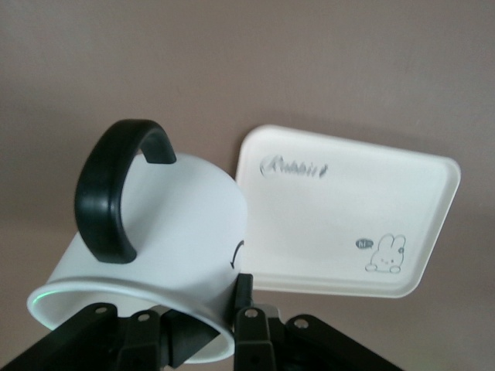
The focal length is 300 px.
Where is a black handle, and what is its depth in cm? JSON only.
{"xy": [100, 185], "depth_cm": 9.1}
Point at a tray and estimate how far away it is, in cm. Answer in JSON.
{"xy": [346, 216], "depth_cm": 41.0}
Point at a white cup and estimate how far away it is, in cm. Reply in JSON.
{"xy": [178, 220], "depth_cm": 12.7}
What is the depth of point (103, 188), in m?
0.091
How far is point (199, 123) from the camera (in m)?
0.347
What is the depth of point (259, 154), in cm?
36.5
